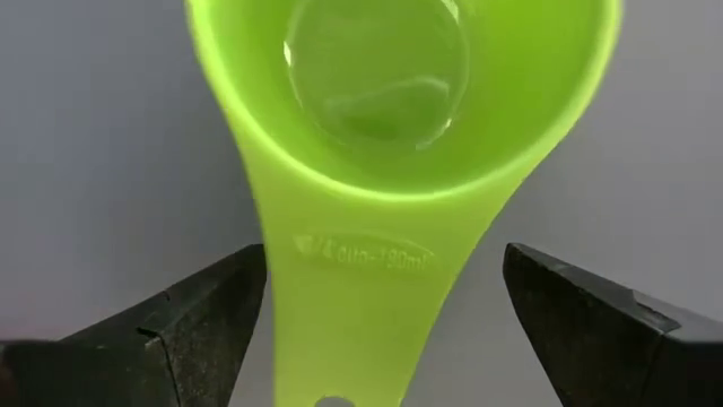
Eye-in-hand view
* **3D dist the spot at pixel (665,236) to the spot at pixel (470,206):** 9 cm
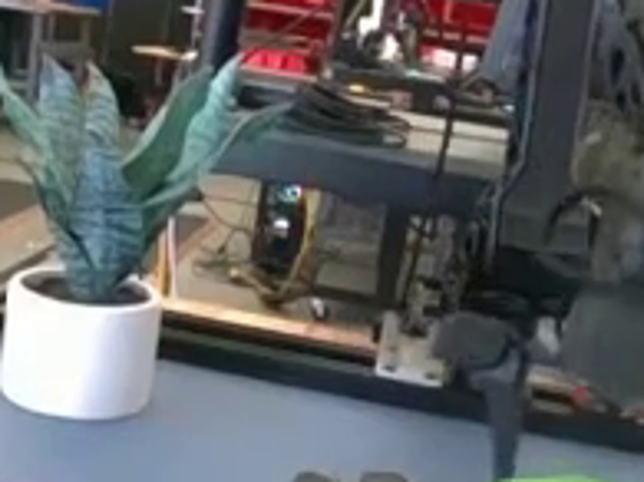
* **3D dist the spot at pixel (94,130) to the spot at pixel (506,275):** 30 cm
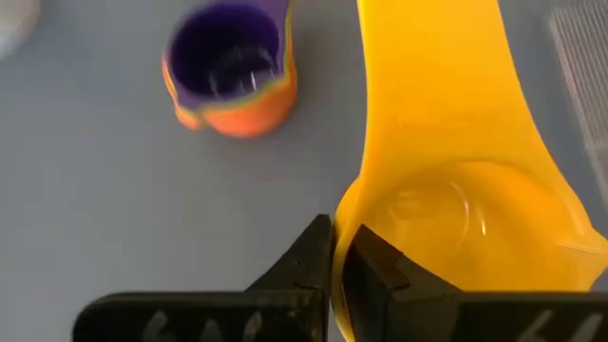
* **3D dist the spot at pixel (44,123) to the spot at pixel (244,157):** 18 cm
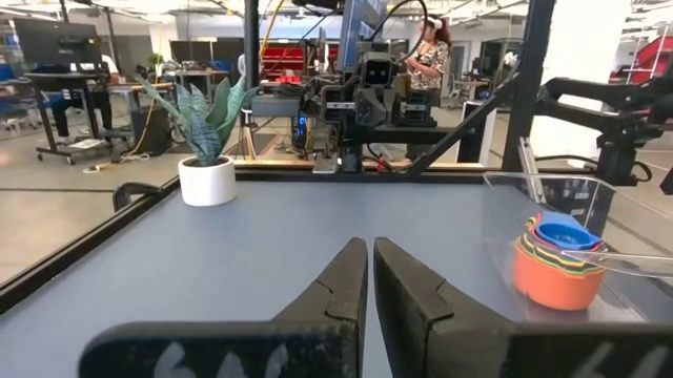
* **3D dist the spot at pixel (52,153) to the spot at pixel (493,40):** 541 cm
